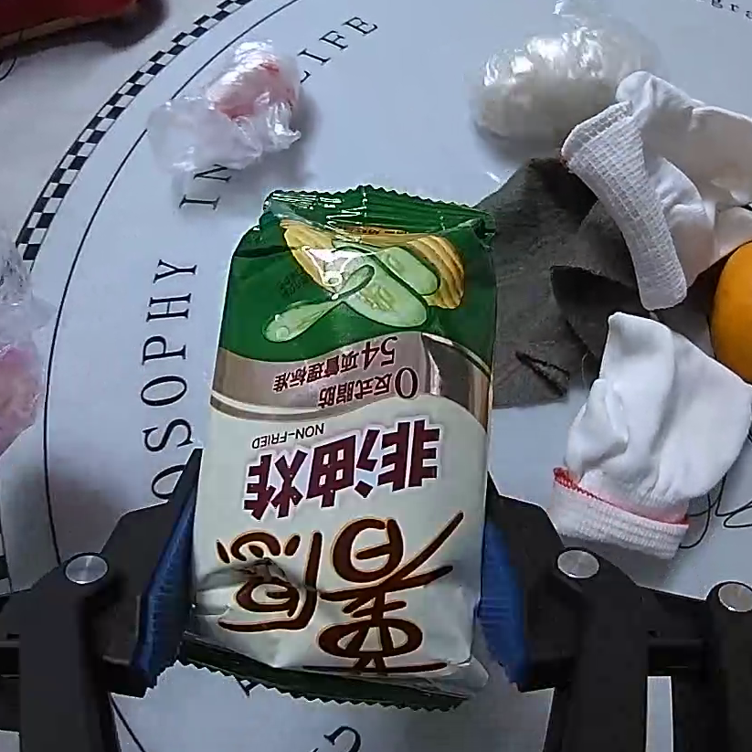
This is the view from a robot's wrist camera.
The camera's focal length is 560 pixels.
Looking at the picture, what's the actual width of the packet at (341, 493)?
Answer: 0.047 m
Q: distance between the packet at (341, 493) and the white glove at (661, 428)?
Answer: 0.133 m
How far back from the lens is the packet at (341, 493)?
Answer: 0.085 m
